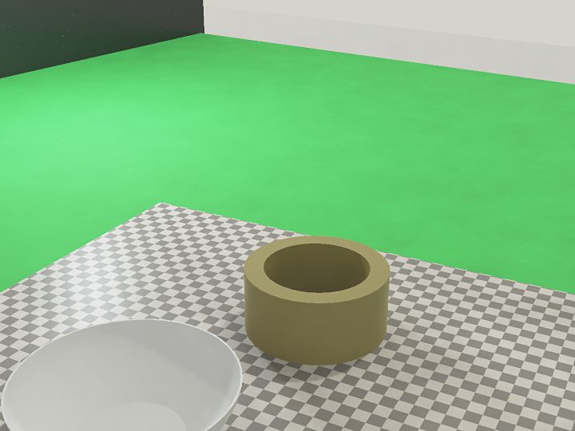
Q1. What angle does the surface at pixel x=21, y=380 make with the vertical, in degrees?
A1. 22

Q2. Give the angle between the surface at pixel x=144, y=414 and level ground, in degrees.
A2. 0

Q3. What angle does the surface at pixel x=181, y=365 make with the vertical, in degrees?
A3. 43

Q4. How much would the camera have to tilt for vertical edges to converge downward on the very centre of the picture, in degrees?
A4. 66

